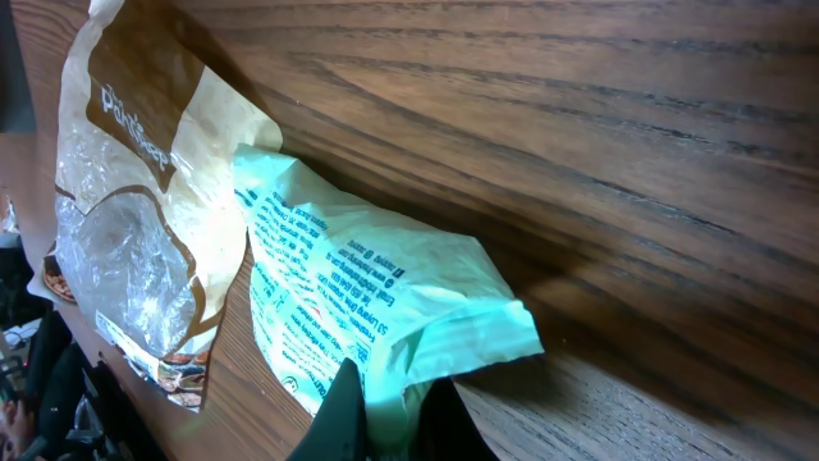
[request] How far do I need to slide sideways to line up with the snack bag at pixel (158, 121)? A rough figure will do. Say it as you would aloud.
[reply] left by ten centimetres
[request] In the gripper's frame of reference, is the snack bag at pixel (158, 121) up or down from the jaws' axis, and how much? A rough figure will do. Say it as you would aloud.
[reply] up by four centimetres
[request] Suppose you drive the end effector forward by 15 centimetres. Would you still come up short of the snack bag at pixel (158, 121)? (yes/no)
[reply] no
